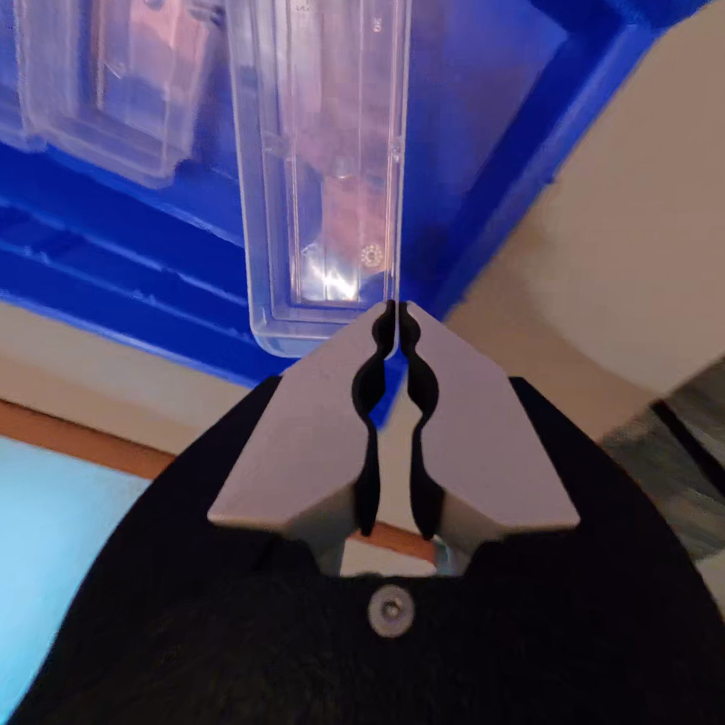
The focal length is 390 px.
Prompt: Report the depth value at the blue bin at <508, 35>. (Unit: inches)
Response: 6.9 in

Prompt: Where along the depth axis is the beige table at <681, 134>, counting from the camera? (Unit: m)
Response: 0.195 m

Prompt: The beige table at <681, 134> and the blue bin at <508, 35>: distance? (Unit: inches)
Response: 4.5 in

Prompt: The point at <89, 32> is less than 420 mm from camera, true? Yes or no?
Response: yes

